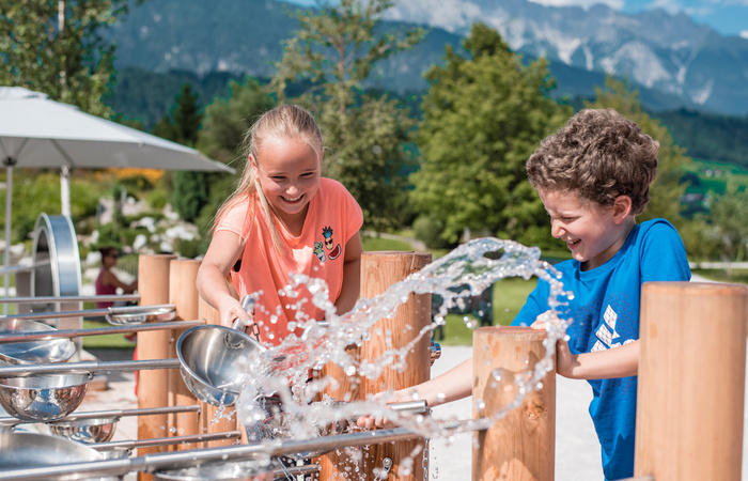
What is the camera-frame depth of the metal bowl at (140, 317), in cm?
292.3
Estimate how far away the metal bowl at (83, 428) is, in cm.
302.9
